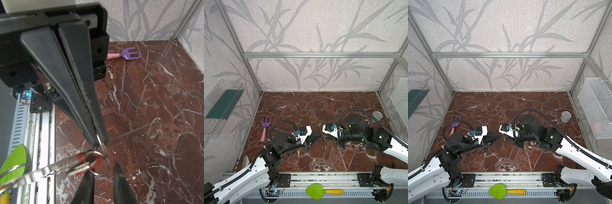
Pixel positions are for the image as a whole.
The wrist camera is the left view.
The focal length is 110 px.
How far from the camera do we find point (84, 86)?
7.4cm

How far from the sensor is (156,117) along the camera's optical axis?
437 millimetres

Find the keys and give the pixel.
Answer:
(87, 163)

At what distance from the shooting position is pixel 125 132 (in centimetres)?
39.8

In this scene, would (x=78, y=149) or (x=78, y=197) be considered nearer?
(x=78, y=197)

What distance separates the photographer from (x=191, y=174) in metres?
0.355

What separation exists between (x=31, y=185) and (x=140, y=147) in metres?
0.332

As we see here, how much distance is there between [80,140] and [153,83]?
0.381 metres

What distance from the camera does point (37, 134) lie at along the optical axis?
36.6 centimetres

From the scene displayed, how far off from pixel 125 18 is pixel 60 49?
0.670m

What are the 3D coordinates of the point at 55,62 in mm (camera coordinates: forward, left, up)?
(73, 29, 23)

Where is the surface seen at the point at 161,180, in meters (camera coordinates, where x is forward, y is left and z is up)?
(0.339, -0.177, -0.220)

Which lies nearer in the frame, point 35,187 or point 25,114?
point 35,187

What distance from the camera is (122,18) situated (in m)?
0.606

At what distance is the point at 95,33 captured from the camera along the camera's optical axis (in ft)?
0.378

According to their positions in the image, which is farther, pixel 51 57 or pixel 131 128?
pixel 131 128

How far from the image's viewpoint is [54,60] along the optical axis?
0.073 meters

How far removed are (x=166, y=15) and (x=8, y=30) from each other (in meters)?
0.797
